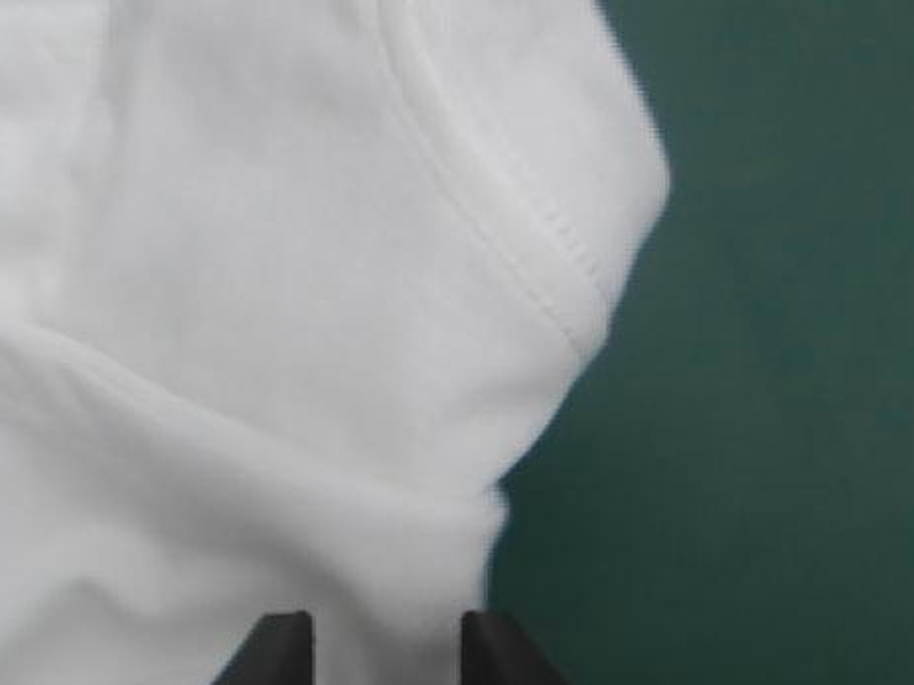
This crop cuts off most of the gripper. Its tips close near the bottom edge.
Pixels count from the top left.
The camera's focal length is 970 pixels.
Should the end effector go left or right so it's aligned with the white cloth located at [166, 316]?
Left
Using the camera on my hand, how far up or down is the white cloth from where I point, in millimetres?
27 millimetres up
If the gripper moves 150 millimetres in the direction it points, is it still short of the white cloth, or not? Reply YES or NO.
NO
